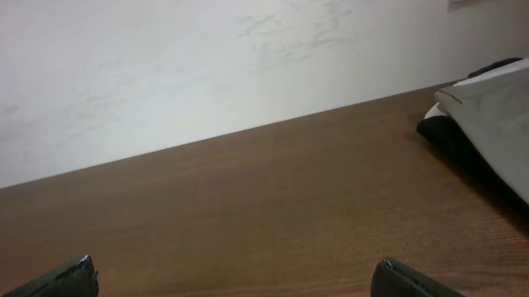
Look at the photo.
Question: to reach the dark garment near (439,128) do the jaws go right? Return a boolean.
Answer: true

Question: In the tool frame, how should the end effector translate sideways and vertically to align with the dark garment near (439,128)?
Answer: right by 26.6 cm; down by 4.7 cm

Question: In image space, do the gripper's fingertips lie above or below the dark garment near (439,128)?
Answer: below

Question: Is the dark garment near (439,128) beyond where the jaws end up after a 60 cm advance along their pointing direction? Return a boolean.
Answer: false

